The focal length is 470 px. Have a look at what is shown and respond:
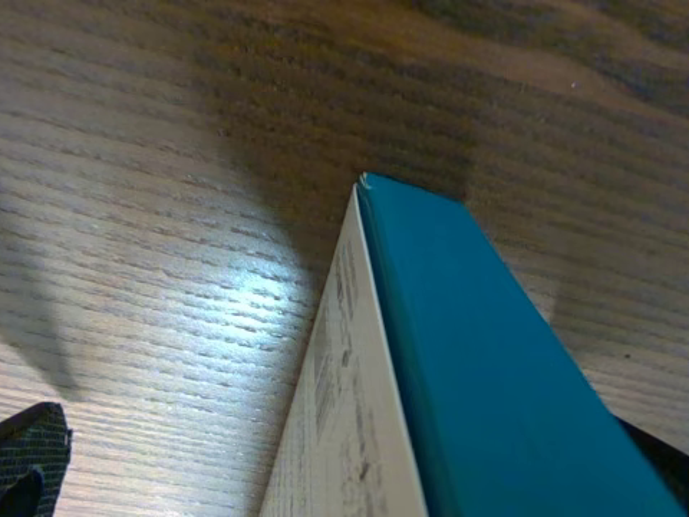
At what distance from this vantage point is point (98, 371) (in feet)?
0.329

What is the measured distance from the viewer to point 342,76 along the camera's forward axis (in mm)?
75

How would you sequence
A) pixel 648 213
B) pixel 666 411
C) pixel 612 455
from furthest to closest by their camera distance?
pixel 666 411, pixel 648 213, pixel 612 455

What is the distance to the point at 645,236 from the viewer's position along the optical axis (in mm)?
93

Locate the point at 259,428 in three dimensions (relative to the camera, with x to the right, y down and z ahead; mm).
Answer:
(-21, 41, 111)

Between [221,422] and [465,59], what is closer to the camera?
[465,59]

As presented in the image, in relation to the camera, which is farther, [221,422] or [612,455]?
[221,422]

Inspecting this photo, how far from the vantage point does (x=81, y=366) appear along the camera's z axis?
9.9 centimetres

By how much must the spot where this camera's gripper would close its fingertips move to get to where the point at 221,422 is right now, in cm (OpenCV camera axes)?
(-2.4, 0.5, 1.5)

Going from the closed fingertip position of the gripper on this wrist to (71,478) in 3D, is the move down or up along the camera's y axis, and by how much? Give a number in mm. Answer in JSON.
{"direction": "down", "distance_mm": 23}

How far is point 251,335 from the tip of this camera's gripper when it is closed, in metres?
0.023

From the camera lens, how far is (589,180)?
0.086 metres

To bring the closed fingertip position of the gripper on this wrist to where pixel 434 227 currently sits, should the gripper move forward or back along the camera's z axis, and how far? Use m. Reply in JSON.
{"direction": "back", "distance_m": 0.021}

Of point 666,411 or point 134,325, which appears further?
point 666,411

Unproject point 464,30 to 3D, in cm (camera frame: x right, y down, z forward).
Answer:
(1.9, -3.5, 7.3)

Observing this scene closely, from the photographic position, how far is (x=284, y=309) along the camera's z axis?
0.095 meters

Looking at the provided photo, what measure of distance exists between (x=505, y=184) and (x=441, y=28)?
0.096 ft

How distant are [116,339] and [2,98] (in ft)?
0.164

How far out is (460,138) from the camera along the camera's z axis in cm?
8.1

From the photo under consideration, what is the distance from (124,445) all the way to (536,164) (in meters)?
0.112

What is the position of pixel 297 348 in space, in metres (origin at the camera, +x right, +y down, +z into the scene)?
(-0.010, 0.019, 0.101)

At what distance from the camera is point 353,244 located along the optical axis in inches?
2.94

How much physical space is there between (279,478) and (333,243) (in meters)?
0.057

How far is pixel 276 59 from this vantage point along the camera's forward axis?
0.073 meters

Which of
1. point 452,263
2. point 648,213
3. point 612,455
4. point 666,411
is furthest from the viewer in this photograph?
point 666,411

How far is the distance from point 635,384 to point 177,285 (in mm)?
106

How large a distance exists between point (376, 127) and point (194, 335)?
5.6 cm
